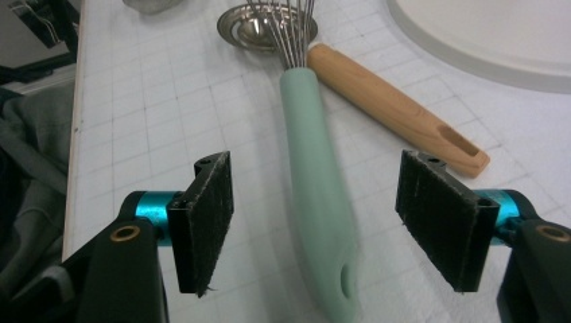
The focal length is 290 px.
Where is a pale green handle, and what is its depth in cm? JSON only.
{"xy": [322, 205], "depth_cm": 12.9}
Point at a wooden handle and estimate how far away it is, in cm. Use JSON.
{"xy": [379, 98], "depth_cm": 16.2}
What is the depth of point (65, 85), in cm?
33.6
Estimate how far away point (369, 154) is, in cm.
16.4
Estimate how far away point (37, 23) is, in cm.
133.6
